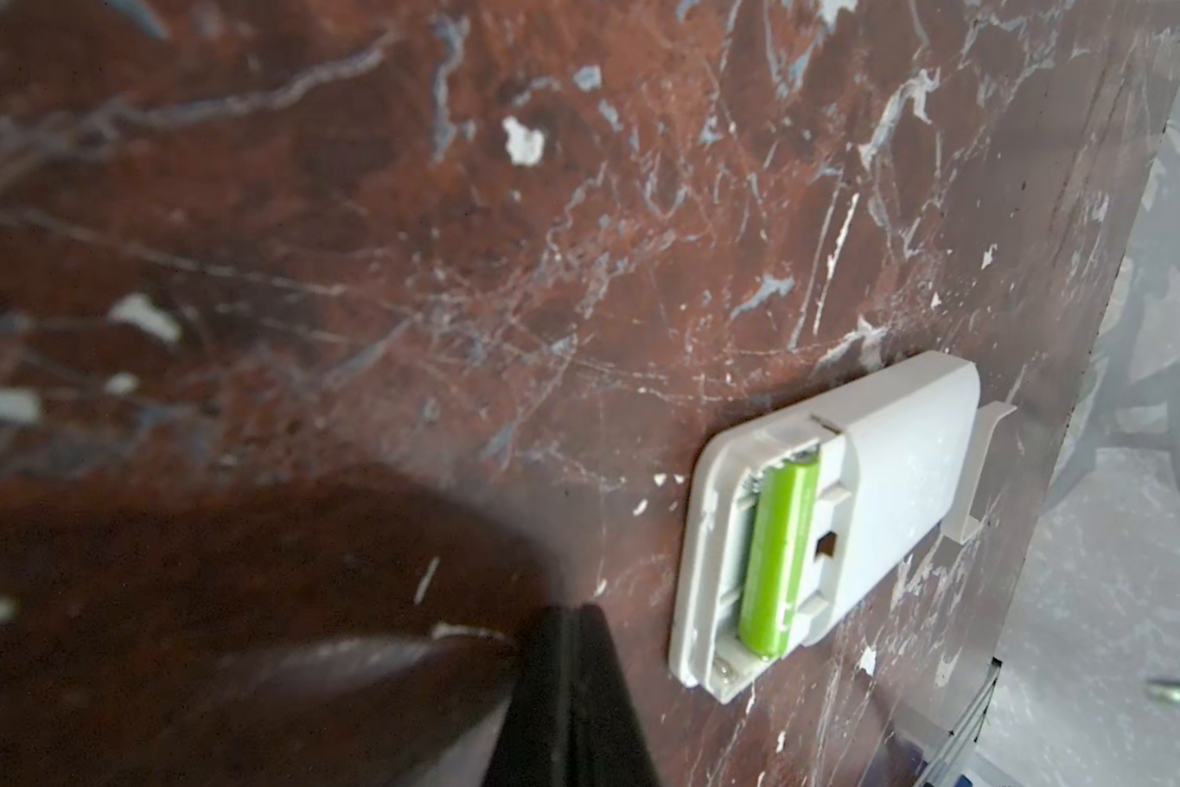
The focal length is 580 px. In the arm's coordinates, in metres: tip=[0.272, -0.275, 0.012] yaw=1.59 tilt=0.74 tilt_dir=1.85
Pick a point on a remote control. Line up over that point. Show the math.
Remote control: at (897, 476)
Going straight down, the gripper lands at: (552, 630)
Gap right in the picture ≈ 0.097 m
Gap up in the picture ≈ -0.004 m
Picture right, in the arm's axes = (cos(yaw), sin(yaw)) = (cos(1.59), sin(1.59)) = (-0.019, 1.000)
Picture up, in the arm's axes = (-sin(yaw), cos(yaw)) = (-1.000, -0.019)
Move = gap right · picture right + gap up · picture up = 0.097 · (-0.019, 1.000) + (-0.004) · (-1.000, -0.019) = (0.002, 0.097) m
Goal = tip + move = (0.272, -0.275) + (0.002, 0.097) = (0.274, -0.178) m
Length of the move = √(0.002² + 0.097²) = 0.097 m
Lined up before moving (within 0.02 m)? 0.097 ≥ 0.02, so no
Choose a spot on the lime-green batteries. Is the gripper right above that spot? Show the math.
Lime-green batteries: at (781, 562)
Going straight down, the gripper lands at: (552, 630)
Gap right in the picture ≈ 0.044 m
Gap up in the picture ≈ -0.002 m
Picture right, in the arm's axes = (cos(yaw), sin(yaw)) = (cos(1.59), sin(1.59)) = (-0.019, 1.000)
Picture up, in the arm's axes = (-sin(yaw), cos(yaw)) = (-1.000, -0.019)
Move = gap right · picture right + gap up · picture up = 0.044 · (-0.019, 1.000) + (-0.002) · (-1.000, -0.019) = (0.001, 0.044) m
Goal = tip + move = (0.272, -0.275) + (0.001, 0.044) = (0.273, -0.231) m
Length of the move = √(0.001² + 0.044²) = 0.044 m
Lined up (within 0.02 m)? 0.044 ≥ 0.02, so no
